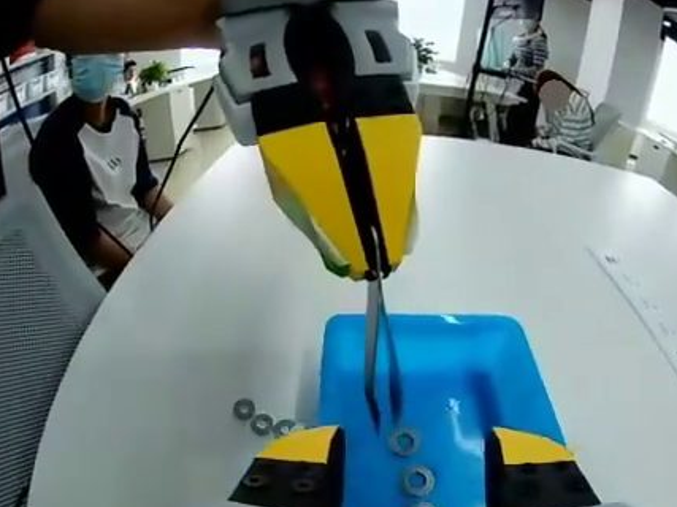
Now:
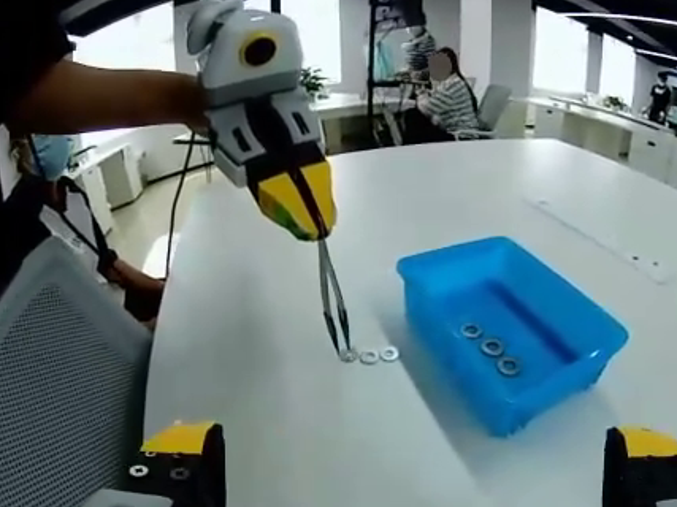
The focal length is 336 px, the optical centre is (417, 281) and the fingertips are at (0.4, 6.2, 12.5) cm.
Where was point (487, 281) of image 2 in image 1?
[473, 372]
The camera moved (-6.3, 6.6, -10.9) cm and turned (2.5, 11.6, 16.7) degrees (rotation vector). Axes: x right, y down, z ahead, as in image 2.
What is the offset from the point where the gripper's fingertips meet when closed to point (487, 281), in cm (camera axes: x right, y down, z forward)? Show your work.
Same point in image 1: (473, 372)
Lens distortion: small
Without the rotation = (473, 372) rotated by (-2.5, -11.6, -16.7) degrees = (431, 376)
Parallax in y = 376 - 281 = 95 px
Pixels from centre = 376 - 281 = 95 px
Depth = (focal length * move down - pixels from centre * move ahead) / parallax = (336 * 6.6 - 95 * (-10.9)) / 95 = (2217.6 - (-1035.5)) / 95 = 3253.1 / 95 = 34.2 cm
Right of the camera ≈ 7.3 cm
Down from the camera ≈ 0.0 cm
From the fingertips = (right, down, depth) - fingertips = (7.3, 0.0, 34.2) - (0.4, 6.2, 12.5) = (6.9, -6.2, 21.7) cm
Between the fingers? no
